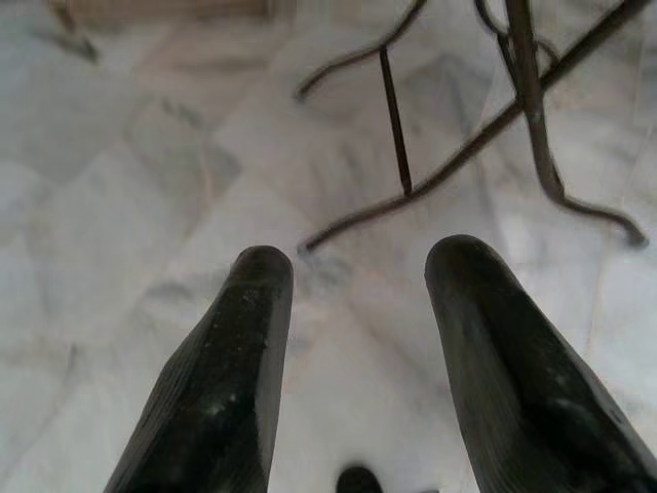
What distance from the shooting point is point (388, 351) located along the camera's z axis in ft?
2.278

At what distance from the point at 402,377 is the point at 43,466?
0.576 meters

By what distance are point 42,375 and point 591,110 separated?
120.9 centimetres

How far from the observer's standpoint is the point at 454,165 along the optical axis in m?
0.595

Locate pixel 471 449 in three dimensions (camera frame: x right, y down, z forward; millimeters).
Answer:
(27, 39, 80)

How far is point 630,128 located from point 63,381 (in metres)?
1.215

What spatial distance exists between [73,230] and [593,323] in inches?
39.36

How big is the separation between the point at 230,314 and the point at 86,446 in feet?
2.464

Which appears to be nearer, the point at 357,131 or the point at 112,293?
the point at 112,293

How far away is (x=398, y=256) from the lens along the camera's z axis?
77.2 cm

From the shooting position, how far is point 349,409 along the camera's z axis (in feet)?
2.161

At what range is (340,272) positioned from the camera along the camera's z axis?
0.762m

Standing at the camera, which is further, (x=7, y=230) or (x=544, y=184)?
(x=7, y=230)

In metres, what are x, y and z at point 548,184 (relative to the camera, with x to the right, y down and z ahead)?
(0.318, -0.095, 0.609)

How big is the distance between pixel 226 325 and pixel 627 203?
0.959 m

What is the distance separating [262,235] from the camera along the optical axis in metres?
0.810

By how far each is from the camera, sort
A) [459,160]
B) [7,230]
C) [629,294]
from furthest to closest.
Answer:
[7,230] → [629,294] → [459,160]

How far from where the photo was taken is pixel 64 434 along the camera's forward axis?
0.658 m

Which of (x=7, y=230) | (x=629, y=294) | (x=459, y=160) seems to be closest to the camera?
(x=459, y=160)

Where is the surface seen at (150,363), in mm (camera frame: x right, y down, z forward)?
(-311, 195, 706)

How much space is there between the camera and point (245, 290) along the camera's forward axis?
77mm

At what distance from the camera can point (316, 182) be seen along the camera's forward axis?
33.72 inches

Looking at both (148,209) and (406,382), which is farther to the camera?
(148,209)
